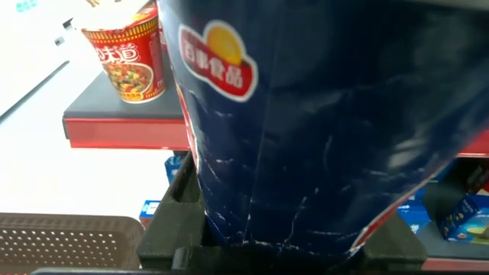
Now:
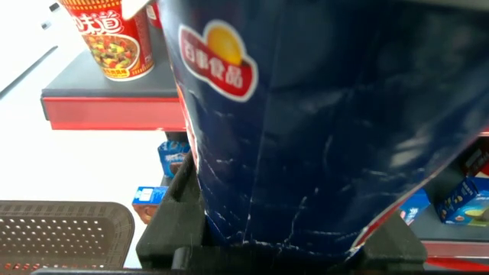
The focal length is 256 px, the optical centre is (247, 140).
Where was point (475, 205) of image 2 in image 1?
[476, 222]
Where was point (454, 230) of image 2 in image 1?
[457, 247]
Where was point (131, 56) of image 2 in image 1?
[145, 82]
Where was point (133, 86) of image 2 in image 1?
[146, 108]
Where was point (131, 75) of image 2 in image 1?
[144, 98]
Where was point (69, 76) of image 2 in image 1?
[87, 99]
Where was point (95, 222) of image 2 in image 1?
[110, 235]
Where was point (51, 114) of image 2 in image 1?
[71, 133]
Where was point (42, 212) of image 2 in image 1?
[61, 225]
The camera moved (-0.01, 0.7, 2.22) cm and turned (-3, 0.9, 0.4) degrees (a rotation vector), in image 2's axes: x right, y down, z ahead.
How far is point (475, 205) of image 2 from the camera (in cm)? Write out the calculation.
In image 1: (476, 222)
Lens distortion: small
Corrected for the turn = (476, 222) rotated by (3, -0.9, -0.4) degrees = (466, 205)
Parallax in x = 466 - 475 = -9 px, too small to triangulate
Estimated depth ~ 56.2 cm
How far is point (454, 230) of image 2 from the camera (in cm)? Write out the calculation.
In image 1: (457, 247)
Lens distortion: small
Corrected for the turn = (457, 247) rotated by (3, -0.9, -0.4) degrees = (447, 229)
Parallax in x = 447 - 454 = -7 px, too small to triangulate
Estimated depth ~ 60.4 cm
